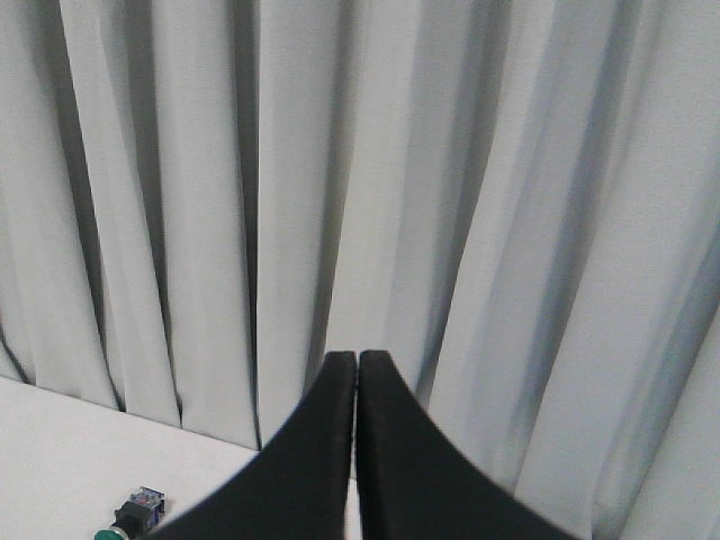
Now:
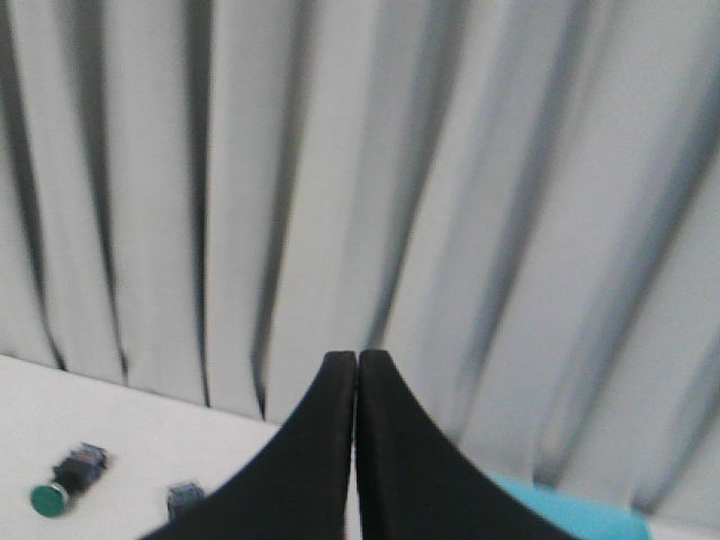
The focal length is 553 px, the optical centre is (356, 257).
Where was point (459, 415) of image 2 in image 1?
[512, 467]
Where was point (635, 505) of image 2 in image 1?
out of view
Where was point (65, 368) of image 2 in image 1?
[125, 410]
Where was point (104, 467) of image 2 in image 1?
[162, 511]
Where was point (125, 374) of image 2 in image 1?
[181, 415]
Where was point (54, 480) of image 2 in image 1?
[116, 524]
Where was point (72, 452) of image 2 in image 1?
[132, 496]
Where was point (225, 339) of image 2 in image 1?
[277, 384]
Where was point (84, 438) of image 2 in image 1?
[143, 481]
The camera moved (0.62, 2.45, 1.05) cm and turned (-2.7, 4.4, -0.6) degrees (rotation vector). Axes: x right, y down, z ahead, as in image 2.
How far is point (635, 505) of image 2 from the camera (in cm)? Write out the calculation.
Same point in image 1: out of view, so can't triangulate
Estimated depth ≈ 66.7 cm
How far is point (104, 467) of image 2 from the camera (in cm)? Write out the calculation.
Same point in image 1: (162, 511)
Lens distortion: small
Without the rotation = (162, 511) rotated by (2.7, -4.4, 0.6) degrees = (115, 485)
Shift in y = 485 - 467 = 18 px
Pixels from centre = 485 - 257 = 228 px
Depth = (focal length × move down - pixels from centre × move ahead) / shift = (553 × 2.45 - 228 × 1.05) / 18 = (1354.85 - 239.4) / 18 = 1115.45 / 18 = 62.0 cm
